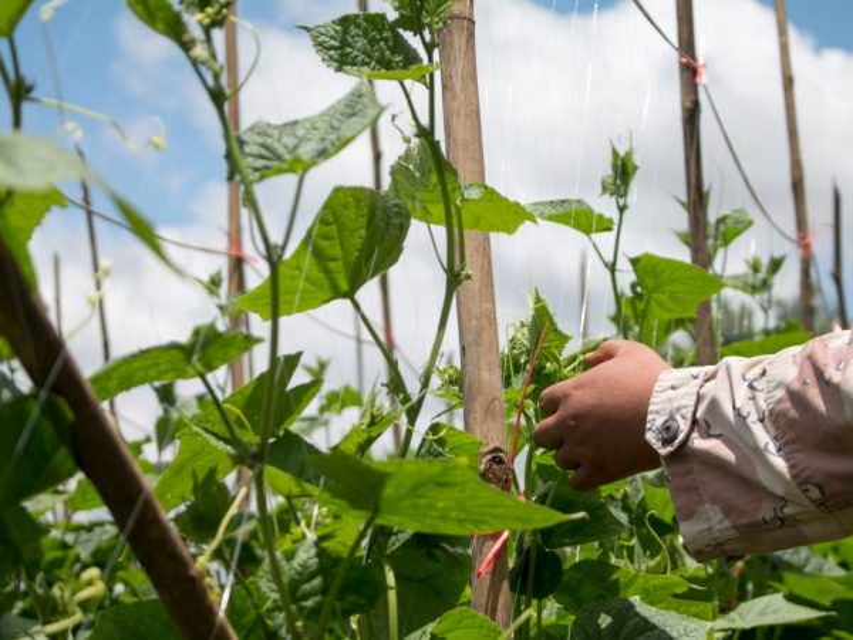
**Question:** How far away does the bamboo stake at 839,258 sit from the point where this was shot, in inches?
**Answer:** 163.1 inches

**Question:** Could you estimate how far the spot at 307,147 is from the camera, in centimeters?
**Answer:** 130.5 centimeters

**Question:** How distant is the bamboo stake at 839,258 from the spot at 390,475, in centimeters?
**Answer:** 300.6 centimeters

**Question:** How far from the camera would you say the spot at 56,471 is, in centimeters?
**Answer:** 123.3 centimeters

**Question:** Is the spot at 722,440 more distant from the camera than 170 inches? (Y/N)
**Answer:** N

